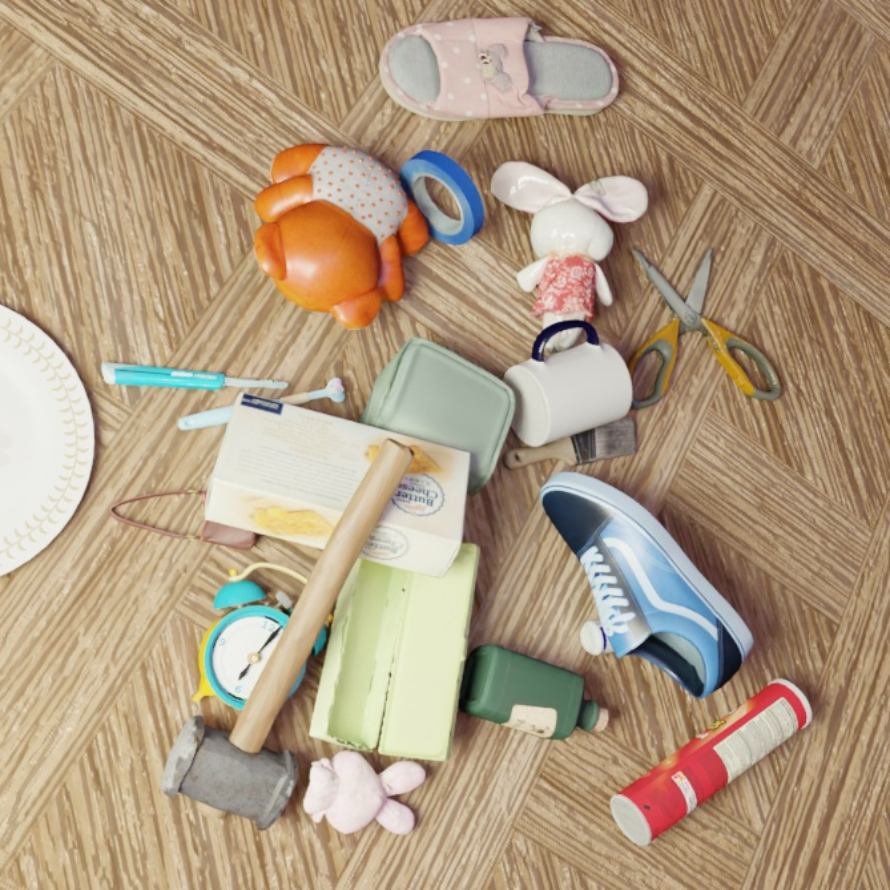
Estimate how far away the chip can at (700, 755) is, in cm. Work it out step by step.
Opposite edges: (619, 829), (802, 691)
Actual size across the view ~ 21.3 cm
Apparent size = sqrt((802 - 619)**2 + (829 - 691)**2) = 229 px
Focal length ~ 1220 px
Distance = focal length * actual size / apparent size = 1220 * 21.3 / 229 = 113.5 cm
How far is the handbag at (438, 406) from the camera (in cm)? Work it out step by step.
Opposite edges: (379, 374), (501, 454)
Actual size across the view ~ 13.2 cm
Apparent size = sqrt((501 - 379)**2 + (454 - 374)**2) = 146 px
Distance = focal length * actual size / apparent size = 1220 * 13.2 / 146 = 110.3 cm
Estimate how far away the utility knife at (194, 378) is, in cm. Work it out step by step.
Opposite edges: (102, 372), (287, 385)
Actual size across the view ~ 16.0 cm
Apparent size = sqrt((287 - 102)**2 + (385 - 372)**2) = 185 px
Distance = focal length * actual size / apparent size = 1220 * 16.0 / 185 = 105.5 cm
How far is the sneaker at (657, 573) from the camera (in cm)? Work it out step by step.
Opposite edges: (544, 483), (720, 688)
Actual size across the view ~ 24.3 cm
Apparent size = sqrt((720 - 544)**2 + (688 - 483)**2) = 270 px
Distance = focal length * actual size / apparent size = 1220 * 24.3 / 270 = 109.8 cm
